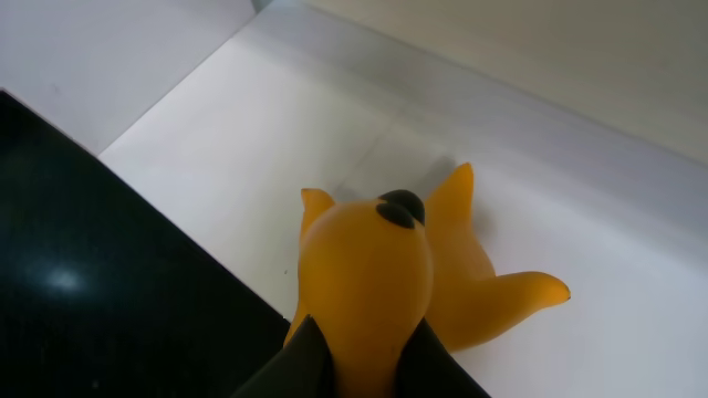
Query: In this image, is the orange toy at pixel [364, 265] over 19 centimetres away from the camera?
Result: No.
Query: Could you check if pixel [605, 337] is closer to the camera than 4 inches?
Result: No.
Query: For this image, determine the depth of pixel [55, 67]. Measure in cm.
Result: Approximately 21.0 centimetres.
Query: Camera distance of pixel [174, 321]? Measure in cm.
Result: Approximately 28.4 centimetres.
